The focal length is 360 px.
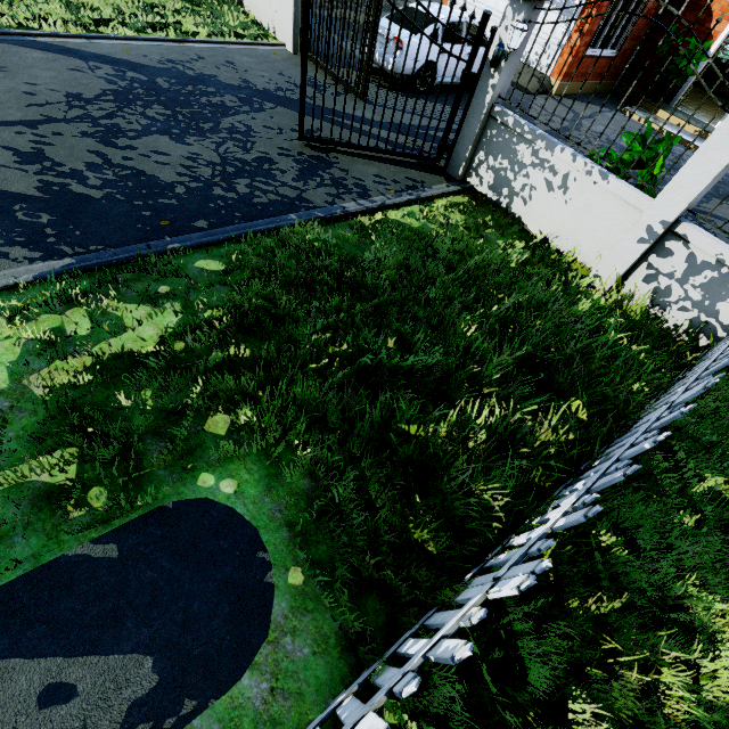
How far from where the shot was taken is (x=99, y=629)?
2201mm

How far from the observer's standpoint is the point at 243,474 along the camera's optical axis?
9.57 ft

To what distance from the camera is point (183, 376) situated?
3.34 metres

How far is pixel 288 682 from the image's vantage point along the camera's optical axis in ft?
7.33

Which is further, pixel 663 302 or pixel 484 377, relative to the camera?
pixel 663 302

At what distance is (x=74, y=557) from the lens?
238 cm

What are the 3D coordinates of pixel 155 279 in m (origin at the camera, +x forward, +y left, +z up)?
(3.98, 2.28, 0.93)

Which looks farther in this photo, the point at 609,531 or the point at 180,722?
the point at 609,531

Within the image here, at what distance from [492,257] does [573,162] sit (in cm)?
180

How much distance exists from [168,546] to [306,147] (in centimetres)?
645

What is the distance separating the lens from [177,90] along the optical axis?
6801mm

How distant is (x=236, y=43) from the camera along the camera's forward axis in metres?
8.95

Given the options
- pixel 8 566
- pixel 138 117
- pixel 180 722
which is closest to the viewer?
pixel 180 722

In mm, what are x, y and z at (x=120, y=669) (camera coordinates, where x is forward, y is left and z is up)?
(2119, 1420, -1771)

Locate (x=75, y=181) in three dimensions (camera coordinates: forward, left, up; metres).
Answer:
(4.72, 3.74, 2.37)

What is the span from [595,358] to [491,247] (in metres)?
2.34

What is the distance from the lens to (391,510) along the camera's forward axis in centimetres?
301

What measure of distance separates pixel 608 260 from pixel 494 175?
2428 millimetres

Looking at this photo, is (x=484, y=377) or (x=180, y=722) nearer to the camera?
(x=180, y=722)

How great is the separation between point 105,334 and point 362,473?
9.05ft

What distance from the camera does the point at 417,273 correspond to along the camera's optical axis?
476 cm

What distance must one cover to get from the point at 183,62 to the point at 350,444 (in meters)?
9.13

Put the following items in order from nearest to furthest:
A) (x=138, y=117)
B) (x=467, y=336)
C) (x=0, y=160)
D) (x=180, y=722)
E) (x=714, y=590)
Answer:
(x=180, y=722)
(x=714, y=590)
(x=467, y=336)
(x=0, y=160)
(x=138, y=117)
